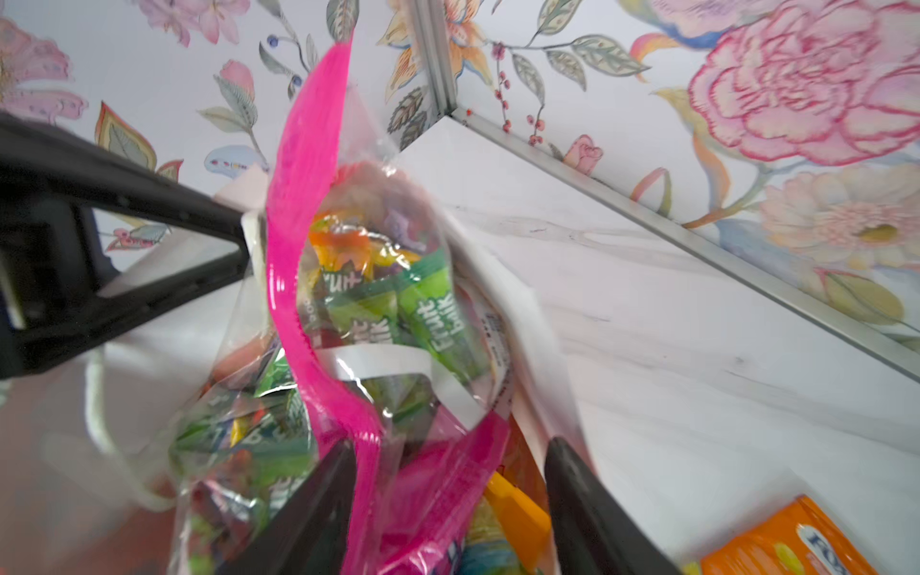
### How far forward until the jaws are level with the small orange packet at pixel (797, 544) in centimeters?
Something like 6.8 cm.

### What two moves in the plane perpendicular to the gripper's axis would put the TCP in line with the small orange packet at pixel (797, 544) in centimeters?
Move 25.1 cm to the right and 17.8 cm down.

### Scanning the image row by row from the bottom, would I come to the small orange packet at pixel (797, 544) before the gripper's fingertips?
Yes.

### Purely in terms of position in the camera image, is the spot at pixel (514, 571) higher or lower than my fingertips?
The spot at pixel (514, 571) is lower in the camera image.

